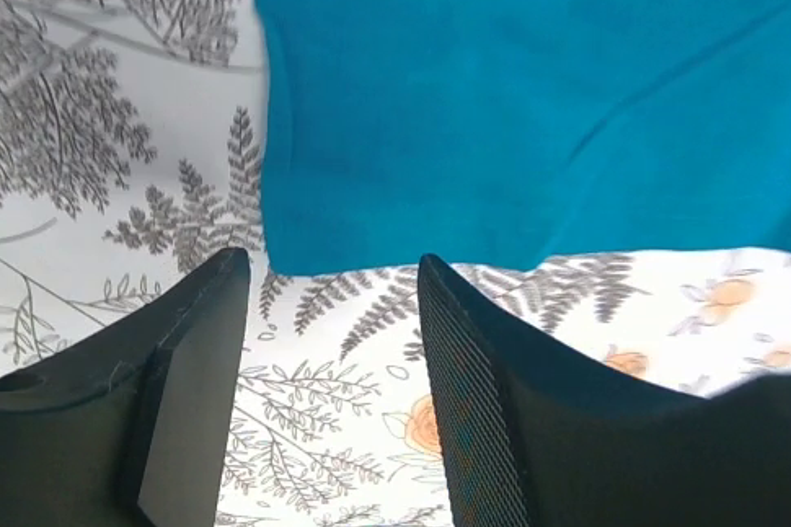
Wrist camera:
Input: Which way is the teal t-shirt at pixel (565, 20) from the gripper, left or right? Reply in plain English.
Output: Relative to the end effector, the teal t-shirt at pixel (565, 20) falls on the right.
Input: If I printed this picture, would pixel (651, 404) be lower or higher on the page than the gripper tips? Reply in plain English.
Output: In the picture, pixel (651, 404) appears lower than the gripper tips.
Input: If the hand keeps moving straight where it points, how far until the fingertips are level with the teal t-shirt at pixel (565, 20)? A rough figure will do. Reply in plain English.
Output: Along the gripper's pointing direction, the teal t-shirt at pixel (565, 20) lies ahead of the fingertips by 4 cm.
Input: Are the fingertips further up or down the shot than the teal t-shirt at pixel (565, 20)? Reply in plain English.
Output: The fingertips are further down in the shot.
